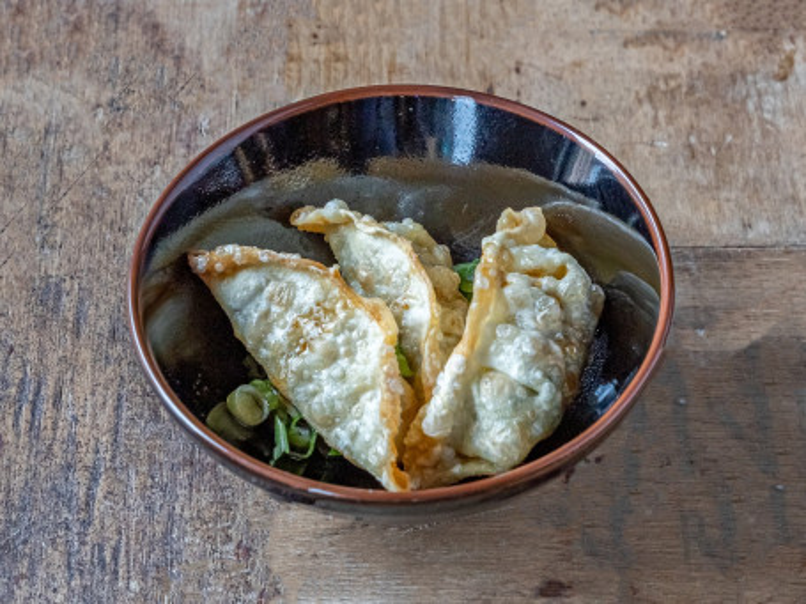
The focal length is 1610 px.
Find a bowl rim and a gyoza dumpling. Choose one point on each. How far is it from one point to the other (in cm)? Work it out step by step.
Bowl rim: at (440, 493), depth: about 40.2 cm
Gyoza dumpling: at (507, 360), depth: about 43.3 cm
Offset across the image: about 3.7 cm
Depth offset = 43.3 - 40.2 = 3.1 cm
Straight-line distance = sqrt(offset across the image^2 + depth offset^2) = sqrt(3.7^2 + 3.1^2) = 4.8 cm
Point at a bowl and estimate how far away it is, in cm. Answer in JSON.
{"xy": [436, 192], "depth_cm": 49.4}
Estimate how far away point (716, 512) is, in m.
0.468
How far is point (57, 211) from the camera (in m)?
0.538
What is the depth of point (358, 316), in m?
0.445
